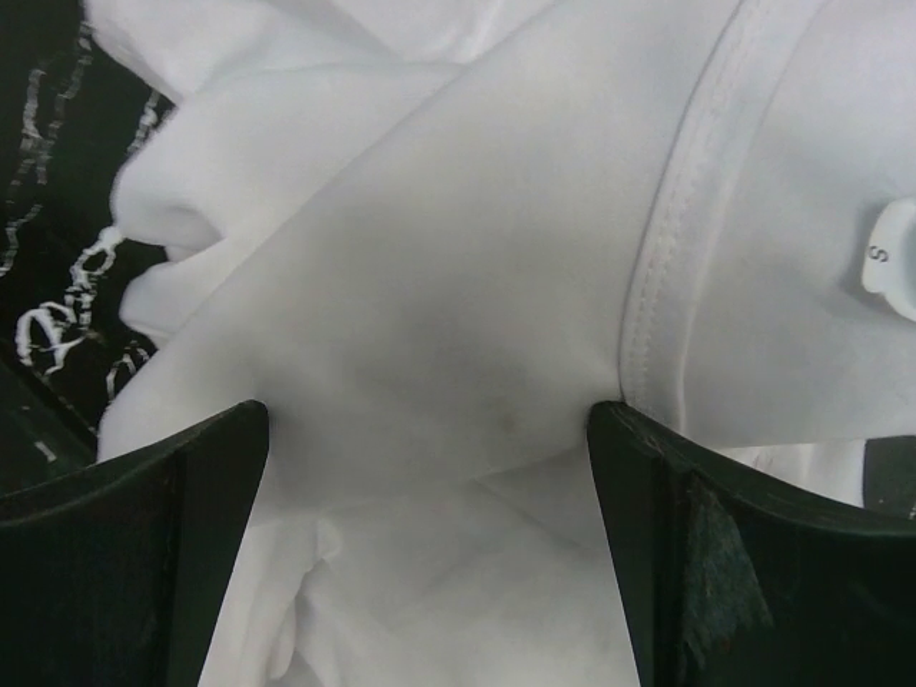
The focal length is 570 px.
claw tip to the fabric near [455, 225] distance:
51 millimetres
